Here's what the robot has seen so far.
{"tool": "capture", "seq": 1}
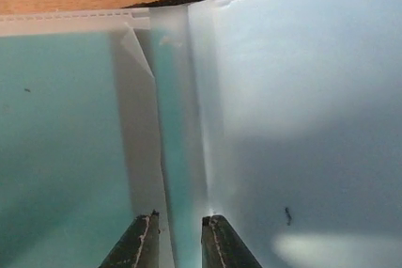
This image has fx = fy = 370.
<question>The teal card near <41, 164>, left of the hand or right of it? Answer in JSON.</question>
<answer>{"estimate": "left"}</answer>
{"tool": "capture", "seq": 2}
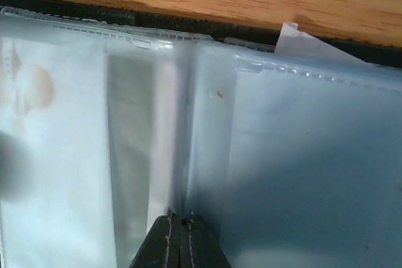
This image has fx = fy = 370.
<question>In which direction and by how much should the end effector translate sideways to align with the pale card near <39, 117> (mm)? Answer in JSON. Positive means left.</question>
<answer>{"left_mm": 38}</answer>
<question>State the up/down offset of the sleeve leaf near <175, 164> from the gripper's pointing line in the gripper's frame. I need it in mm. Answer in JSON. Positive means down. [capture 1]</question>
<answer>{"down_mm": -12}</answer>
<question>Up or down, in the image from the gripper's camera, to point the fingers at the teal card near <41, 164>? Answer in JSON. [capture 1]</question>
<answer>{"estimate": "up"}</answer>
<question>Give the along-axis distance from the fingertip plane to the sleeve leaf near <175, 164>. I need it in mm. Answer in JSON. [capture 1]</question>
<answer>{"estimate_mm": 14}</answer>
